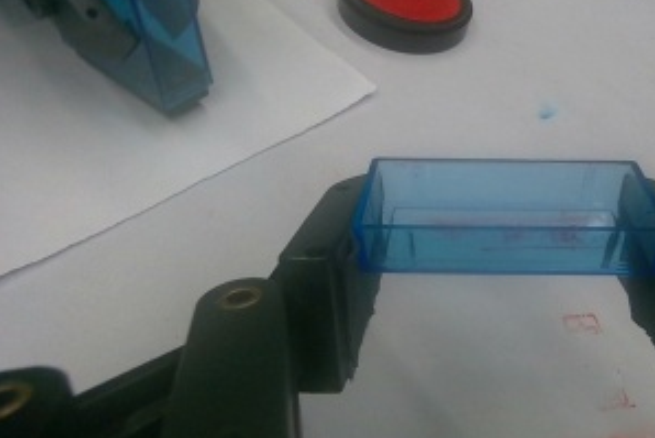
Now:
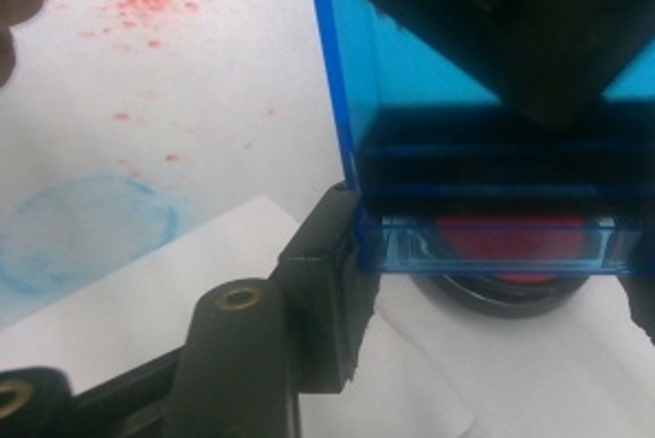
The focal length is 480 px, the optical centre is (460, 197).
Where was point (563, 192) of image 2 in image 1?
moved
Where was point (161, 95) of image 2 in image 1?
out of view
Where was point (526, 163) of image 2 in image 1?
moved
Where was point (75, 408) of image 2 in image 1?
on the gripper
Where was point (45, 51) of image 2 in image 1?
out of view
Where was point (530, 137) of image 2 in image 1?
out of view
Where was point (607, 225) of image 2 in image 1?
moved
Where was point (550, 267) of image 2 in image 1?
on the gripper
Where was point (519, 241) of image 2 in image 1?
moved
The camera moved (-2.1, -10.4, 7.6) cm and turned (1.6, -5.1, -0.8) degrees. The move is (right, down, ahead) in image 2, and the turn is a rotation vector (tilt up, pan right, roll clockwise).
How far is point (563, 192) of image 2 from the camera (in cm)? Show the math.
Same point in image 1: it moved, so can't triangulate
Estimated depth ≈ 7.4 cm
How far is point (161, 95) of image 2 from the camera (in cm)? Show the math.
Same point in image 1: out of view, so can't triangulate
Estimated depth ≈ 19.0 cm
